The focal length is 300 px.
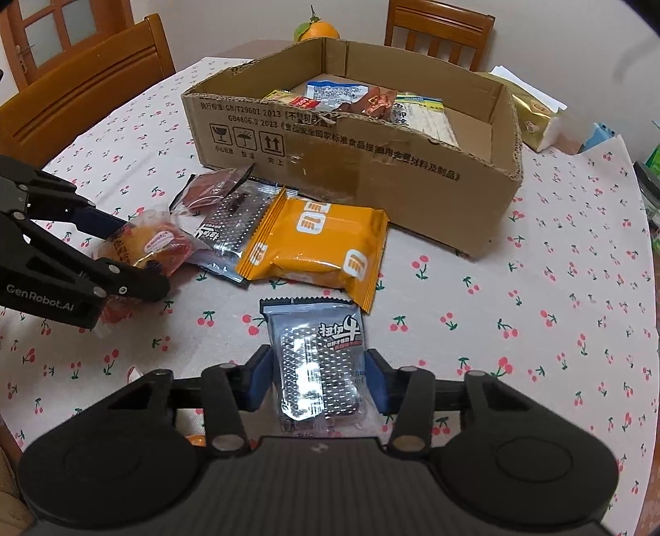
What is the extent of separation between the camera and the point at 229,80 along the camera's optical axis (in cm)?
23.0

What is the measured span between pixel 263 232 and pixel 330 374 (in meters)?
0.103

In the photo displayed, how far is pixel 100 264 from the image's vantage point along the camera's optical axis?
125mm

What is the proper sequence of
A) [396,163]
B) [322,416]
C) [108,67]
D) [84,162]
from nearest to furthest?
[322,416] < [396,163] < [84,162] < [108,67]

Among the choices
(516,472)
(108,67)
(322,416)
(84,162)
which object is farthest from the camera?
(108,67)

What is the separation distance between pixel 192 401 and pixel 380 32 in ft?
4.391

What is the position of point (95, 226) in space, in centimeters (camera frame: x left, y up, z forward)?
(15.5, 3.9, 16.9)

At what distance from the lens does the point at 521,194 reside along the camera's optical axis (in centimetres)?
25.3

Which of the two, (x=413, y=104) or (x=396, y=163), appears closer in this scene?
(x=396, y=163)

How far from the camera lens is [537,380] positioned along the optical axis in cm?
15.7

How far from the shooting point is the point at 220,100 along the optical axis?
184 millimetres

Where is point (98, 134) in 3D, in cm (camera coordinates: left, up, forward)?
(31.7, 21.3, 31.7)

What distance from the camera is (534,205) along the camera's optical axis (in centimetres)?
24.5

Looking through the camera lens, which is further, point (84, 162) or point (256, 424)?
point (84, 162)

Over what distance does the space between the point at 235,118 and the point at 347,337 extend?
17.0 centimetres

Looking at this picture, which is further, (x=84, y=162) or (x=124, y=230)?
(x=84, y=162)

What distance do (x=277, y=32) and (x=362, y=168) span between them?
141.0 cm

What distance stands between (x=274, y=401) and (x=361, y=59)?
40.6 cm

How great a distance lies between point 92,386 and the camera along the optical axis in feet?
0.489

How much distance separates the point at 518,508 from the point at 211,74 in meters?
0.587

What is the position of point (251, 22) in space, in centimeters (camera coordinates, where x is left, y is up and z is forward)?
(32.5, 124.7, 104.9)

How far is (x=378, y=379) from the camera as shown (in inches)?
4.22

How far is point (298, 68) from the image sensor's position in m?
0.310
